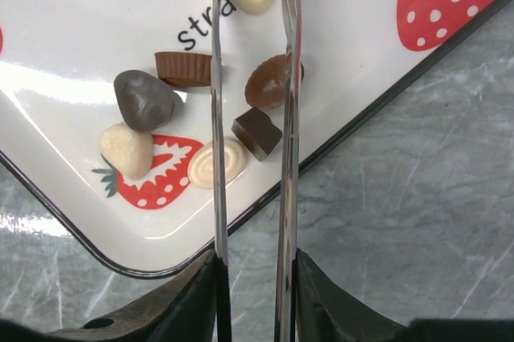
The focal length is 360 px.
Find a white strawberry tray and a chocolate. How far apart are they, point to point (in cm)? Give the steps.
White strawberry tray: pixel (48, 58), depth ≈ 20.7 cm
Chocolate: pixel (254, 129), depth ≈ 19.8 cm
Difference across the image ≈ 12.9 cm
Depth difference = 20.7 - 19.8 = 0.9 cm
Distance = √(difference across the image² + depth difference²) = √(12.9² + 0.9²) = 12.9 cm
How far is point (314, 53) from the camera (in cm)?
21.5
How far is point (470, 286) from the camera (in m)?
0.254
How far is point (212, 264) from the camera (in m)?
0.132
